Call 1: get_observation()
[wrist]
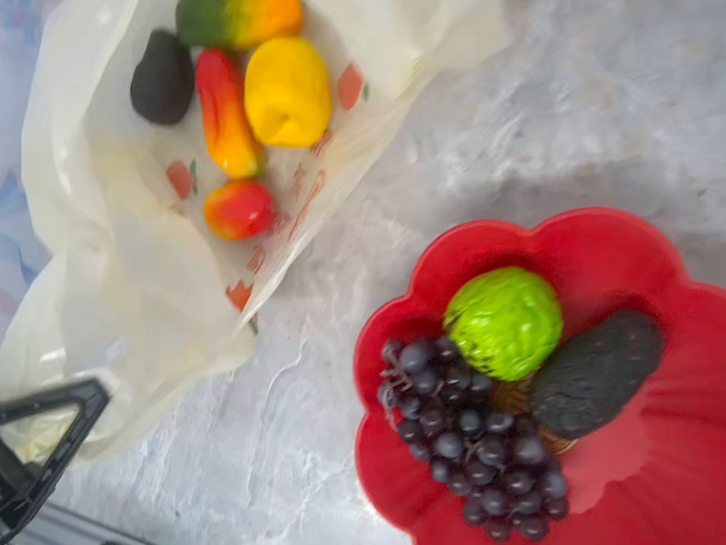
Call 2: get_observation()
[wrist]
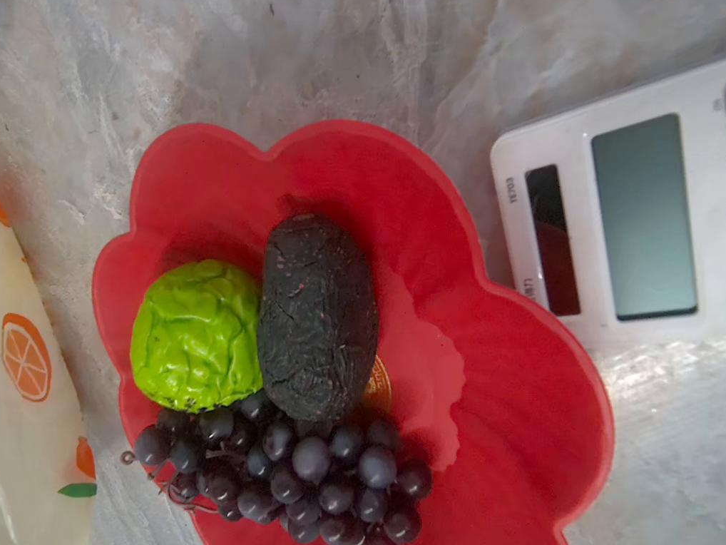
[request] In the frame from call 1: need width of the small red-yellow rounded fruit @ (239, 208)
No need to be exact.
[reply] ~6cm.
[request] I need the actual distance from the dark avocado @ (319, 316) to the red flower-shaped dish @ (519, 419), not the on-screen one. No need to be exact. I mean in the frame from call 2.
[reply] ~9cm.
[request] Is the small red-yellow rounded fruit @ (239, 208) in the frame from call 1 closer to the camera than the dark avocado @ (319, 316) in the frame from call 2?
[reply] No.
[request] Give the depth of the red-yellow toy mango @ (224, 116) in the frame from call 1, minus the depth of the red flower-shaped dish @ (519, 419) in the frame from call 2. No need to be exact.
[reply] 24cm.
